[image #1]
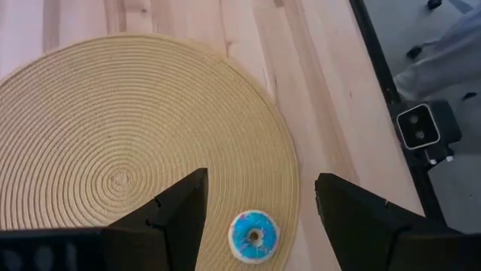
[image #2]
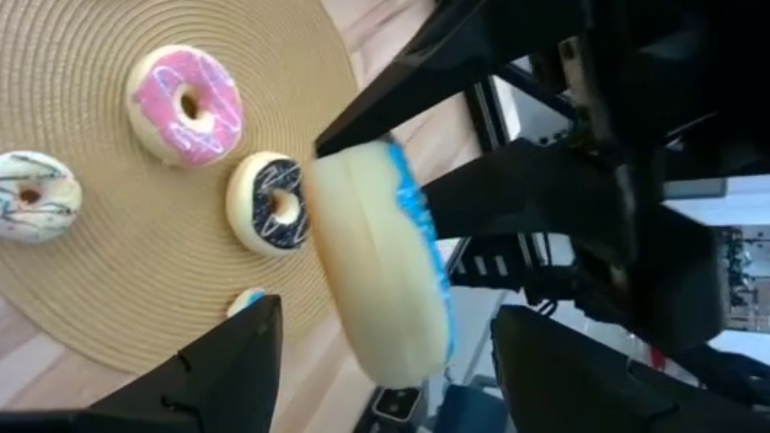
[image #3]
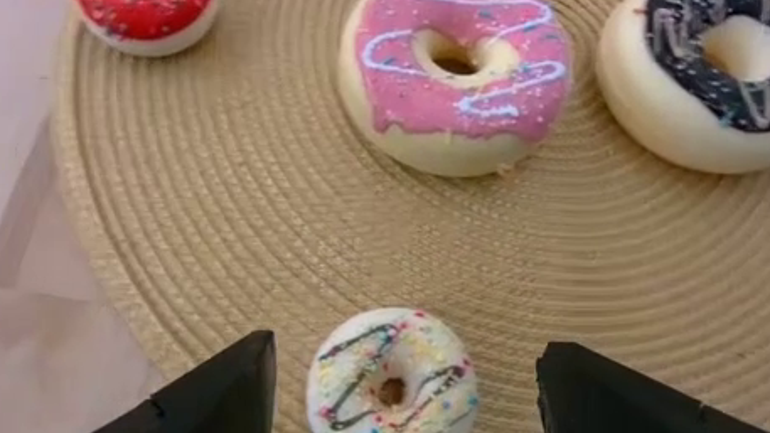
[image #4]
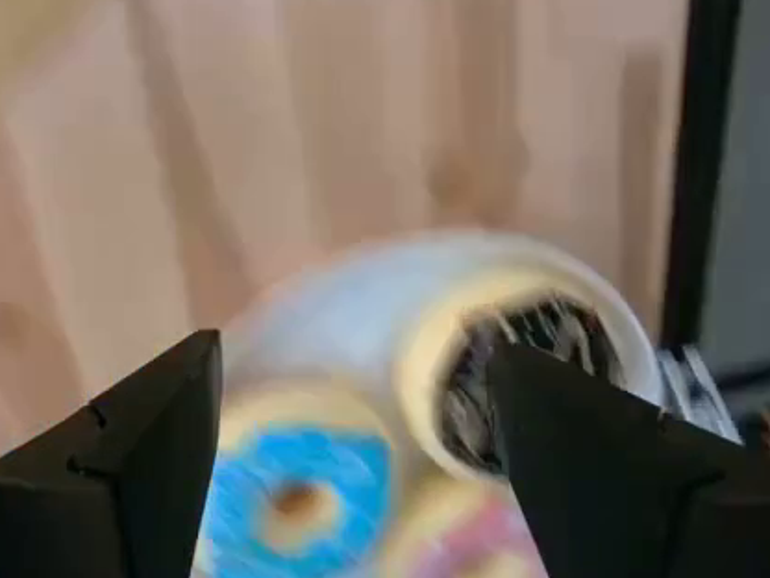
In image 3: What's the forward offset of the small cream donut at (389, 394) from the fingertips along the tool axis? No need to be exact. The small cream donut at (389, 394): 0.04m.
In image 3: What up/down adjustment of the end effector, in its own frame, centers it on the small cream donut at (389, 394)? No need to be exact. Roughly 0.03m down.
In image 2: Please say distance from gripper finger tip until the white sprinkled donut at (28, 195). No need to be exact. Something like 0.23m.
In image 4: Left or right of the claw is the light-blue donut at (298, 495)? left
